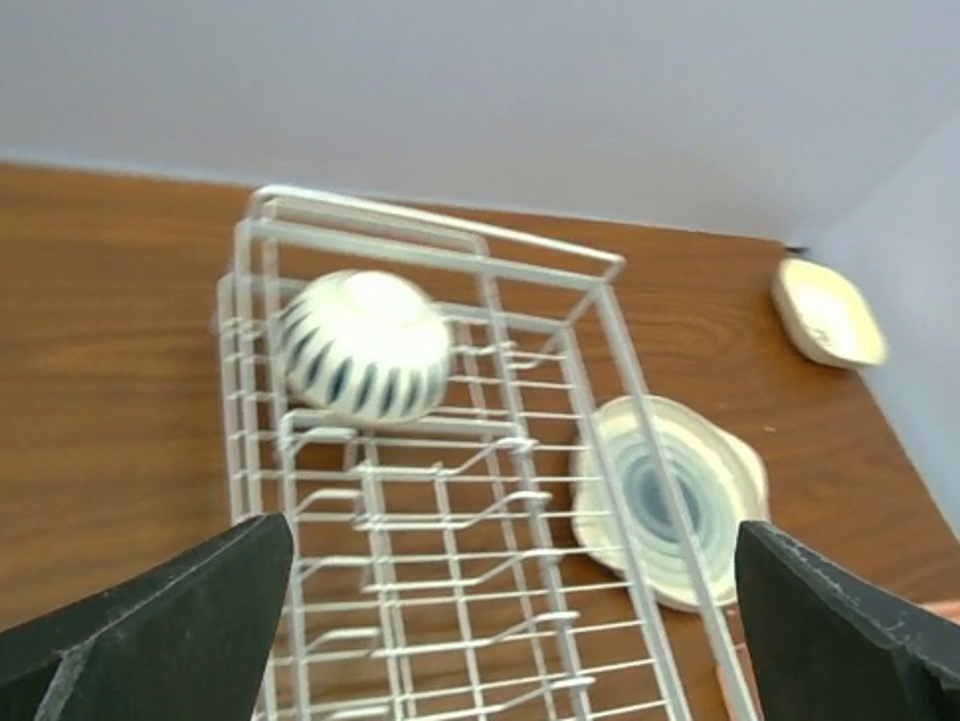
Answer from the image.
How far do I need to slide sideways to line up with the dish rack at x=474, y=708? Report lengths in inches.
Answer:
Looks like 1.5 in left.
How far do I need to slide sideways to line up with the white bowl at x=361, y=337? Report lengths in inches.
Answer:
Looks like 3.9 in left.
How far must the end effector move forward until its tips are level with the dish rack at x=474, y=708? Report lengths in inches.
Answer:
3.7 in ahead.
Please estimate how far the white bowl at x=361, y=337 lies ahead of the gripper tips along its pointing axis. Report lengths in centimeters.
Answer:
Roughly 24.2 cm.
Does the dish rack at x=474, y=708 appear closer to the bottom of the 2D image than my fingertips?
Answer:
Yes.
